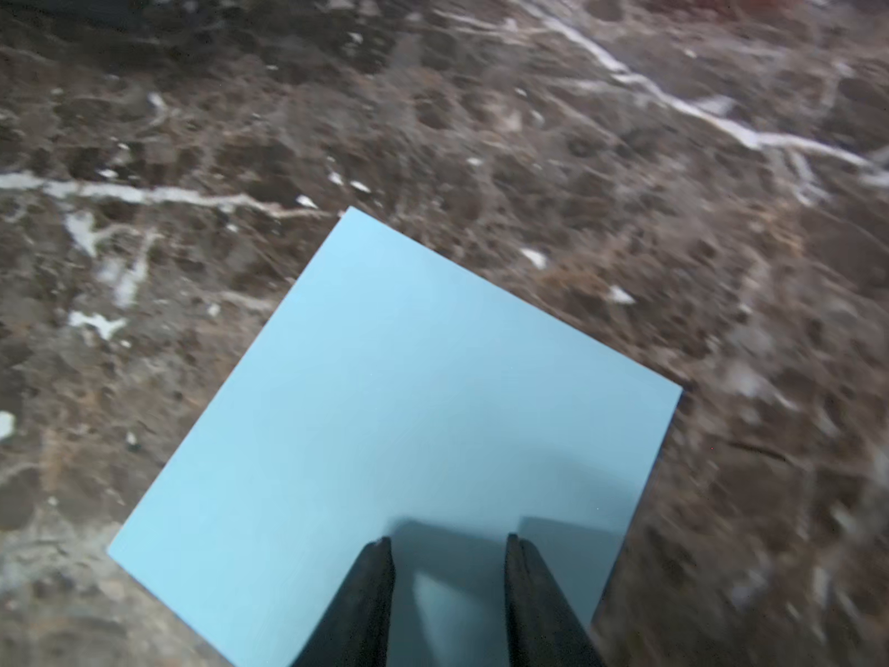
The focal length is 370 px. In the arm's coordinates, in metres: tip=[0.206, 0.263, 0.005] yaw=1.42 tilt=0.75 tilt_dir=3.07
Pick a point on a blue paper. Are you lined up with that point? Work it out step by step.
Blue paper: pixel (416, 413)
Going straight down, the gripper lands at: (446, 551)
Error right in the picture ~ -0.009 m
Error up in the picture ~ 0.034 m
Picture right, in the arm's axes = (cos(yaw), sin(yaw)) = (cos(1.42), sin(1.42)) = (0.150, 0.989)
Picture up, in the arm's axes = (-sin(yaw), cos(yaw)) = (-0.989, 0.150)
Move = error right * picture right + error up * picture up = -0.009 * (0.150, 0.989) + 0.034 * (-0.989, 0.150) = (-0.035, -0.004) m
Goal = tip + move = (0.206, 0.263) + (-0.035, -0.004) = (0.171, 0.259) m
Length of the move = sqrt((-0.035)**2 + (-0.004)**2) = 0.035 m
Lined up (within 0.02 m)? 0.035 >= 0.02, so no
